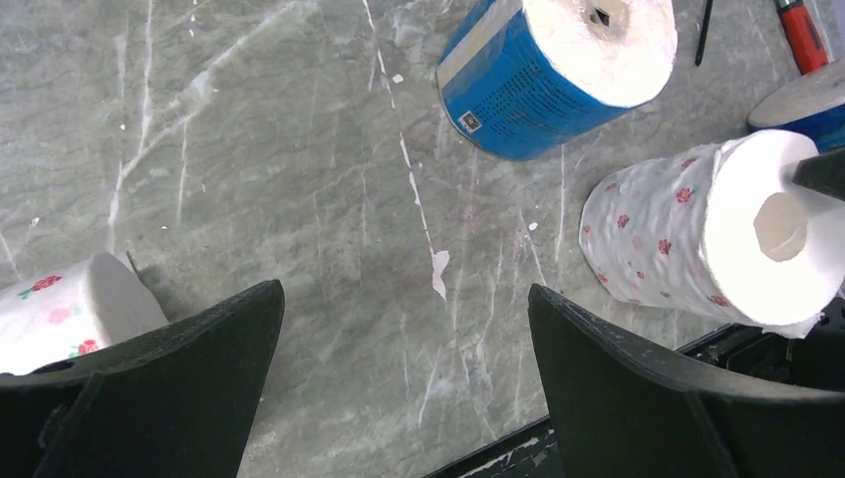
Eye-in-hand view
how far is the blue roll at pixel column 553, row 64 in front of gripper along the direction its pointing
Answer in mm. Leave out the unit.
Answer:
122
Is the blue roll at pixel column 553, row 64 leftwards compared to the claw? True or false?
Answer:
False
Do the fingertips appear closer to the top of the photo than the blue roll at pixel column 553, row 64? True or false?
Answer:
False
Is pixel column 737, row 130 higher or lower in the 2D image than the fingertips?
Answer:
Higher
